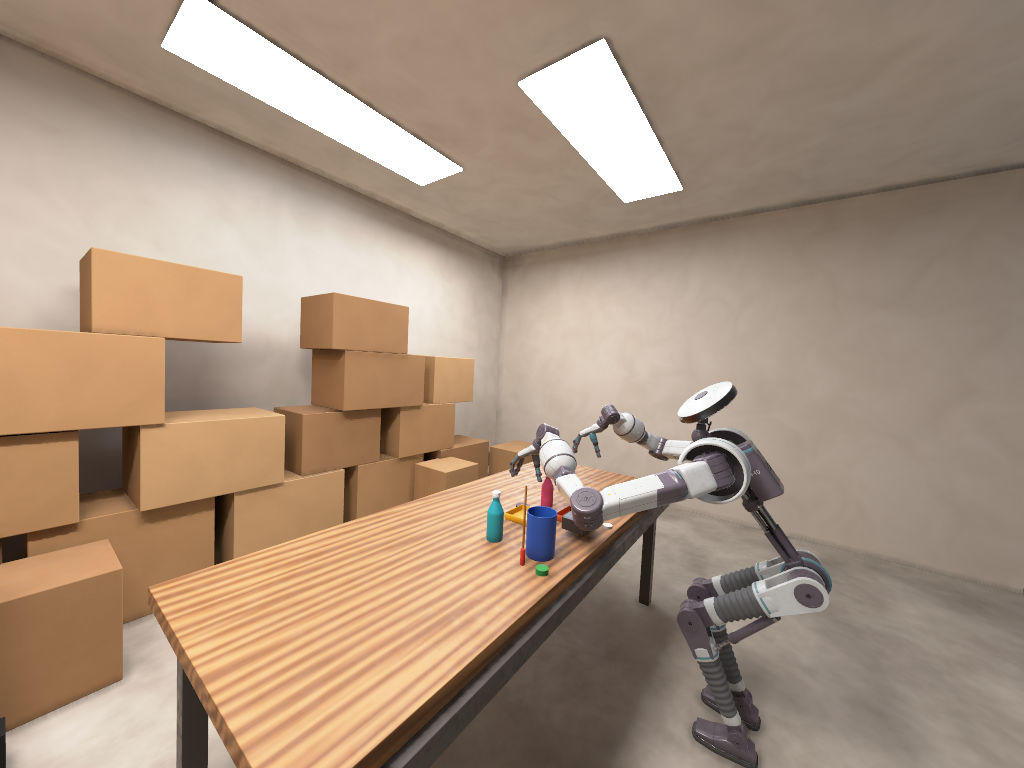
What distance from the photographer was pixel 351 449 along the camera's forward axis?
112.90 inches

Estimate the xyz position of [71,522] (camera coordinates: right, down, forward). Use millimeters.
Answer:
(-2063, 649, 1733)

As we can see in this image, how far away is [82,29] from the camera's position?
1.855 m

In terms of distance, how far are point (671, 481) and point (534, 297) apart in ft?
13.196

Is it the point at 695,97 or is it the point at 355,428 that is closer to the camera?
the point at 695,97

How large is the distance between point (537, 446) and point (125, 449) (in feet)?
7.771

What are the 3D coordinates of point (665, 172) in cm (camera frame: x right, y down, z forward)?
(118.8, -163.7, 286.4)

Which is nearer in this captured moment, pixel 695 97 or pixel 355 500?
pixel 695 97

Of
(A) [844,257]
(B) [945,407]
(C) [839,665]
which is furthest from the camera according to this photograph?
(A) [844,257]

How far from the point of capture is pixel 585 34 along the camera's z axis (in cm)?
175.0

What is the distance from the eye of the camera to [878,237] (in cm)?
303.3

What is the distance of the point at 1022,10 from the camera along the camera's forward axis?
60.81 inches

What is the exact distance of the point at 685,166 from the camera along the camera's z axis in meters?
2.818

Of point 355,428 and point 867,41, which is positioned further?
point 355,428

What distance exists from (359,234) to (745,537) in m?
4.547

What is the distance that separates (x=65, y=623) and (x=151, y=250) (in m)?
2.124

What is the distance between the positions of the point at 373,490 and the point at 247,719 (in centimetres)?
244.0

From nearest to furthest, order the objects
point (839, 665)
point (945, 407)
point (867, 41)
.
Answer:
point (867, 41)
point (839, 665)
point (945, 407)

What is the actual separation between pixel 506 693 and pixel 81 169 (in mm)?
3632

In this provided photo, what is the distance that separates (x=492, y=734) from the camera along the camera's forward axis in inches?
56.84

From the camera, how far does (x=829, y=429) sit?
3225mm

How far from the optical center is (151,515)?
6.510 ft

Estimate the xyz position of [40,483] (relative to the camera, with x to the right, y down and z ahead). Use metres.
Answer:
(-2.106, 0.444, 1.653)
